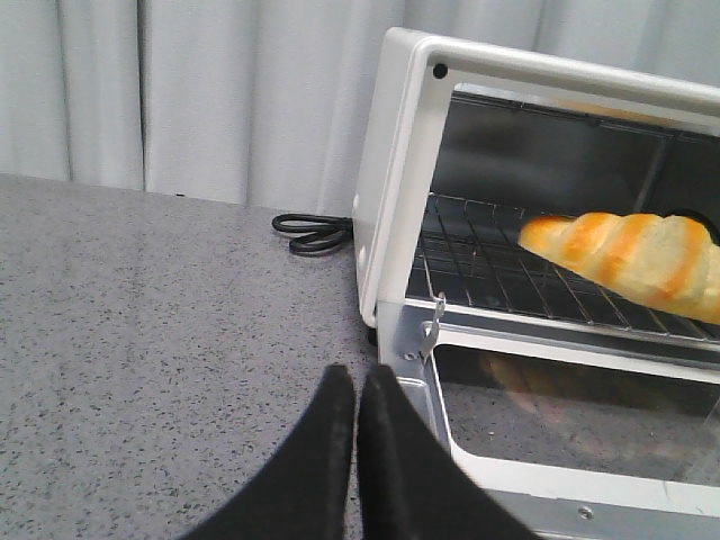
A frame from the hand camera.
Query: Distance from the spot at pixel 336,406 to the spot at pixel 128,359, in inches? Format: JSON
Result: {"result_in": 11.2}
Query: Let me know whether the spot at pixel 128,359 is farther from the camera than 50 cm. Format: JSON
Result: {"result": false}
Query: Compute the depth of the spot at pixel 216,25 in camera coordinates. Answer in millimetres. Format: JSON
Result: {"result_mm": 533}
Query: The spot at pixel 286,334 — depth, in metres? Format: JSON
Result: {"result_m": 0.390}
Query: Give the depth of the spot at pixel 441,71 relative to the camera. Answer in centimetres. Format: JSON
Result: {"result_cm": 30.5}
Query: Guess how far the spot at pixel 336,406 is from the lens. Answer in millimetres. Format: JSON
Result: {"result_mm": 92}
